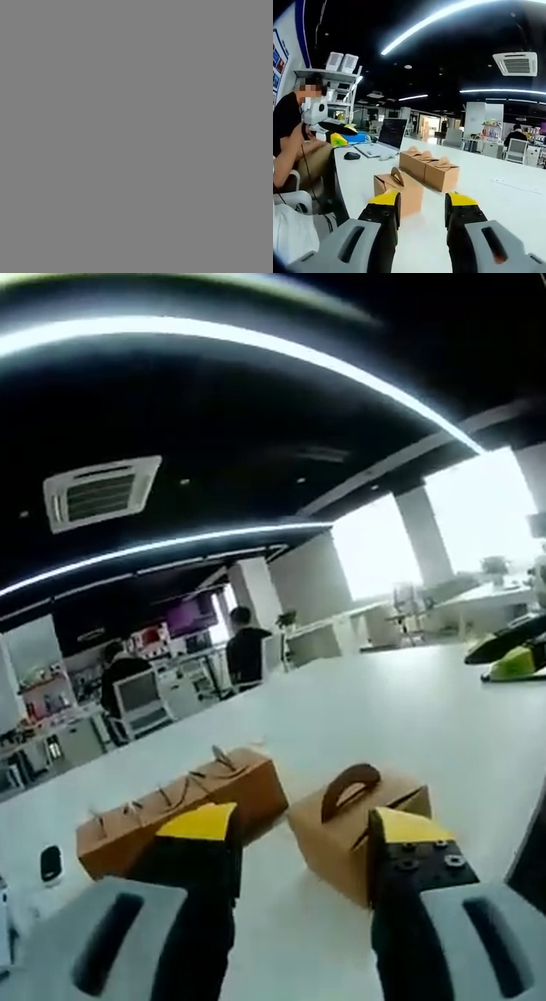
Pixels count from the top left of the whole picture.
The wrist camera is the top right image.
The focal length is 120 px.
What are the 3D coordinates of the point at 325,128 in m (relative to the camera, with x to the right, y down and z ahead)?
(-0.267, -0.023, 0.309)

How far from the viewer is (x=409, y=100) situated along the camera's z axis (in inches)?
219.78

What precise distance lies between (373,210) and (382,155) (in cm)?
64.9

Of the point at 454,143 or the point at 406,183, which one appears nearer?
the point at 406,183

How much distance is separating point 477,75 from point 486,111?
142.0 cm

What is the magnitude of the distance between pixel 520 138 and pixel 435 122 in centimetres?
386.9

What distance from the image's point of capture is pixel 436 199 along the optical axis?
0.335 meters

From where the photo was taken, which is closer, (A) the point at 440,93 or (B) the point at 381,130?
(B) the point at 381,130

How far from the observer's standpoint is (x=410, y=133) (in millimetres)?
5451

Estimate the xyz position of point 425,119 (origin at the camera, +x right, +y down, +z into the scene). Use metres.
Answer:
(0.736, -0.796, 5.383)

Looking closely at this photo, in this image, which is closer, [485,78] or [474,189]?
[474,189]

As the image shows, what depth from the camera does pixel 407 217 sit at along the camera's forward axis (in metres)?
0.250

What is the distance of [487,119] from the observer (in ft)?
11.561

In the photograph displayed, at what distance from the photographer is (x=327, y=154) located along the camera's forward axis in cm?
69.4

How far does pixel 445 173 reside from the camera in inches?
14.64

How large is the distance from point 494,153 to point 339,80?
4136mm

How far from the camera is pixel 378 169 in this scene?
544 mm
